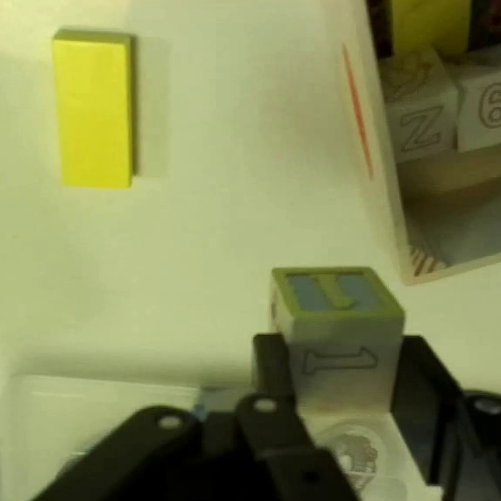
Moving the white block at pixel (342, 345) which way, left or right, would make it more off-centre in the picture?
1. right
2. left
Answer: 1.
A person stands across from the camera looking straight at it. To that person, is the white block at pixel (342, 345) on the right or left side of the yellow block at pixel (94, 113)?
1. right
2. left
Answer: 2.
